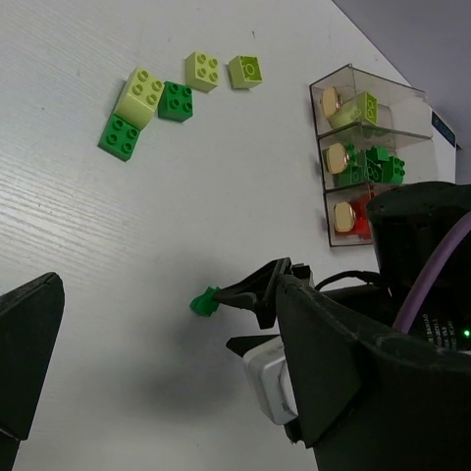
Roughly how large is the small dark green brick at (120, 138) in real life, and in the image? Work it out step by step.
Real span ≈ 3.1 cm
Edges: (104, 130), (134, 145)
Span in the image = √((134 - 104)² + (145 - 130)²) = 34 px
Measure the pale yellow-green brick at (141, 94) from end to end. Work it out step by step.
Real span ≈ 5.0 cm
Edges: (128, 122), (151, 75)
Span in the image = √((151 - 128)² + (122 - 75)²) = 52 px
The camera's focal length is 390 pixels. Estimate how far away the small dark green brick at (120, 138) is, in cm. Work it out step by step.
Depth = focal length · real span / span in the image = 390 · 3.1 / 34 = 35.6 cm
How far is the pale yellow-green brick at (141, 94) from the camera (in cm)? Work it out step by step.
Depth = focal length · real span / span in the image = 390 · 5.0 / 52 = 37.5 cm
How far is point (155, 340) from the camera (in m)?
0.37
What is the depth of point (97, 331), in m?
0.34
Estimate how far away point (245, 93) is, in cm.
47.6
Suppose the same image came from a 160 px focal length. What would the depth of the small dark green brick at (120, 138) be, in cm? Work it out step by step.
Depth = focal length · real span / span in the image = 160 · 3.1 / 34 = 14.6 cm
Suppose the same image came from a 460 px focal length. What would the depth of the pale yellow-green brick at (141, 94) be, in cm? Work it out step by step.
Depth = focal length · real span / span in the image = 460 · 5.0 / 52 = 44.2 cm
